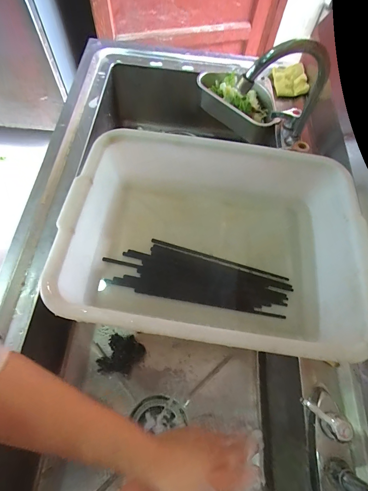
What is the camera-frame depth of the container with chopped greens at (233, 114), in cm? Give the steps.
Edge pixels: (197, 77), (273, 135)
Actual size parallel to the image plane ≈ 25.1 cm
Size in pixels = √((273 - 197)² + (135 - 77)²) = 96 px
Focal length ≈ 260 px
Depth = focal length · actual size / size in pixels = 260 · 25.1 / 96 = 68.0 cm
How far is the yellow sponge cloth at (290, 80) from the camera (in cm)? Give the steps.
Edge pixels: (273, 84), (307, 78)
Actual size parallel to the image plane ≈ 8.7 cm
Size in pixels = √((307 - 273)² + (84 - 78)²) = 35 px
Depth = focal length · actual size / size in pixels = 260 · 8.7 / 35 = 64.6 cm
